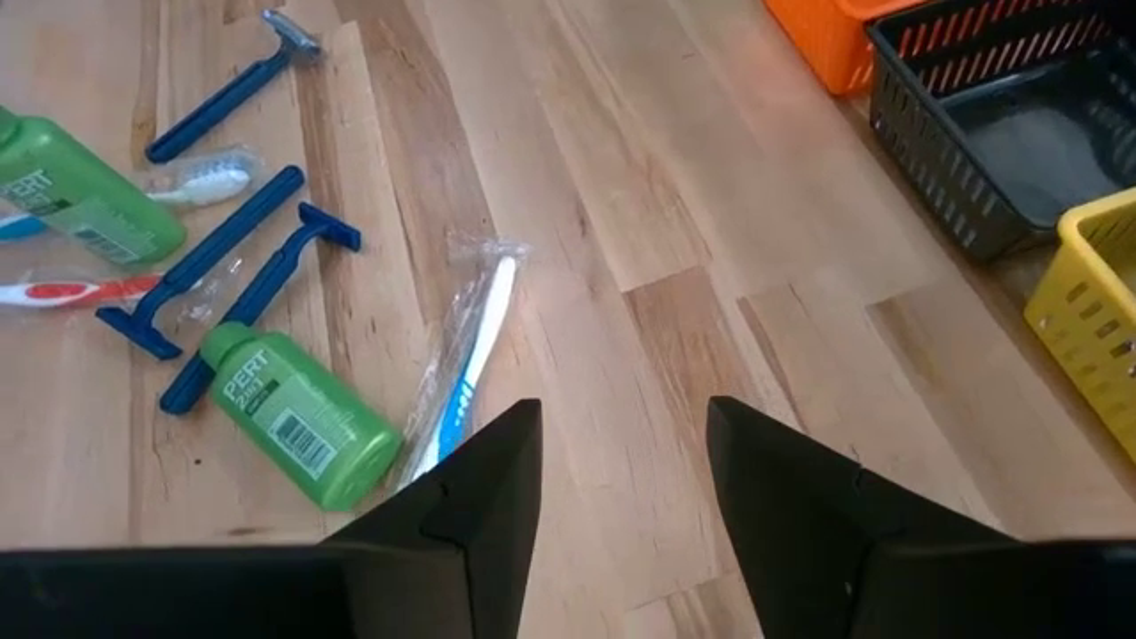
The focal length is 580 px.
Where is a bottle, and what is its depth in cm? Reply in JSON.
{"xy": [332, 444], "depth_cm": 21.4}
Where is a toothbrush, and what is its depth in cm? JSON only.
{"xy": [41, 293], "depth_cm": 28.6}
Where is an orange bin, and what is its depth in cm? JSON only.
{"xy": [845, 68], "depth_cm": 26.5}
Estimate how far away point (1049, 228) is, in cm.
18.4
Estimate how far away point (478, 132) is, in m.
0.308
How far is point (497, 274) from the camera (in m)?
0.257
